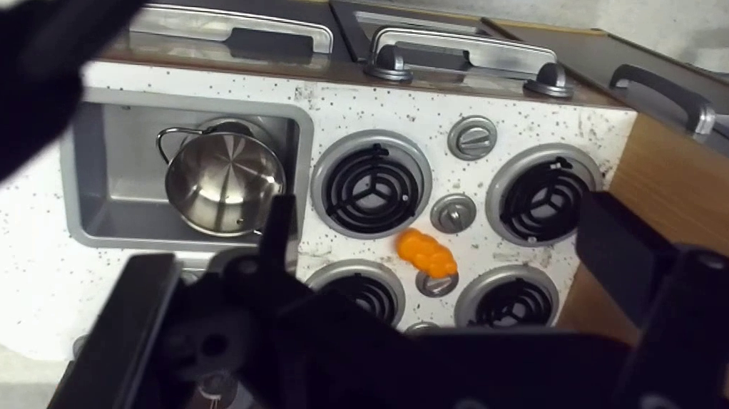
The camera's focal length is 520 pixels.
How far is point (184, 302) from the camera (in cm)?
10.6
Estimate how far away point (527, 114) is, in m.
0.564
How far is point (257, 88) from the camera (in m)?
0.534
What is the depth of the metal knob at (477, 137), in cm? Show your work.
Actual size ≈ 5.2 cm
Opposite edges: (448, 141), (496, 135)
Size in the image = sqrt((496 - 448)^2 + (141 - 135)^2) = 48 px
Distance from the camera = focal length * actual size / size in the image = 520 * 5.2 / 48 = 56.3 cm
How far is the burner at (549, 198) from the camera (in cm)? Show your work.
Actual size ≈ 9.8 cm
Opposite edges: (510, 229), (579, 177)
Size in the image = sqrt((579 - 510)^2 + (229 - 177)^2) = 86 px
Distance from the camera = focal length * actual size / size in the image = 520 * 9.8 / 86 = 59.3 cm
